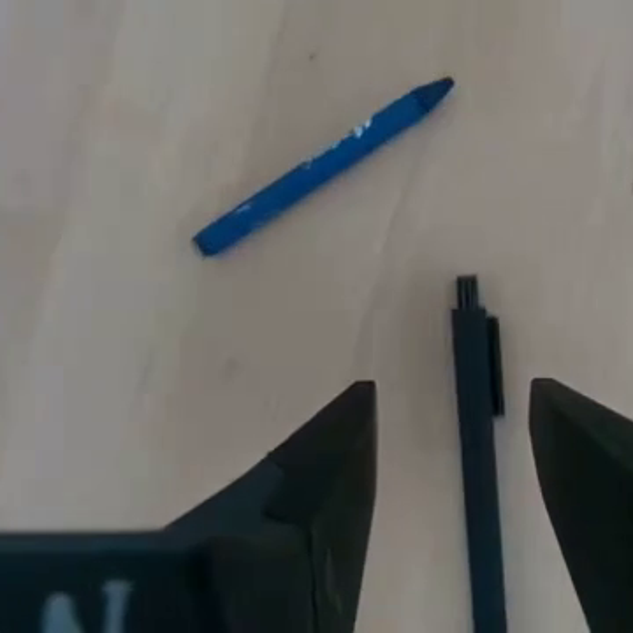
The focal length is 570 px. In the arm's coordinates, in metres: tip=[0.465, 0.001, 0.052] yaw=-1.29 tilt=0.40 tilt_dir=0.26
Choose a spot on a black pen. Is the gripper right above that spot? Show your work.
Black pen: at (475, 438)
Going straight down, the gripper lands at: (432, 384)
Gap right in the image ~ 0.012 m
Gap up in the image ~ -0.015 m
Image right, in the arm's axes = (cos(yaw), sin(yaw)) = (cos(-1.29), sin(-1.29)) = (0.277, -0.961)
Image up, in the arm's axes = (-sin(yaw), cos(yaw)) = (0.961, 0.277)
Move = gap right * image right + gap up * image up = 0.012 * (0.277, -0.961) + (-0.015) * (0.961, 0.277) = (-0.011, -0.016) m
Target = tip + move = (0.465, 0.001) + (-0.011, -0.016) = (0.454, -0.015) m
Length of the move = sqrt((-0.011)**2 + (-0.016)**2) = 0.019 m
Lined up (within 0.02 m)? 0.019 < 0.02, so yes
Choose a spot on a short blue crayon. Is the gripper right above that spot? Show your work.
Short blue crayon: at (322, 166)
Going straight down, the gripper lands at: (432, 384)
Gap right in the image ~ -0.033 m
Gap up in the image ~ 0.064 m
Image right, in the arm's axes = (cos(yaw), sin(yaw)) = (cos(-1.29), sin(-1.29)) = (0.277, -0.961)
Image up, in the arm's axes = (-sin(yaw), cos(yaw)) = (0.961, 0.277)
Move = gap right * image right + gap up * image up = -0.033 * (0.277, -0.961) + 0.064 * (0.961, 0.277) = (0.052, 0.049) m
Target = tip + move = (0.465, 0.001) + (0.052, 0.049) = (0.517, 0.050) m
Length of the move = sqrt(0.052**2 + 0.049**2) = 0.071 m
Lined up (within 0.02 m)? 0.071 >= 0.02, so no
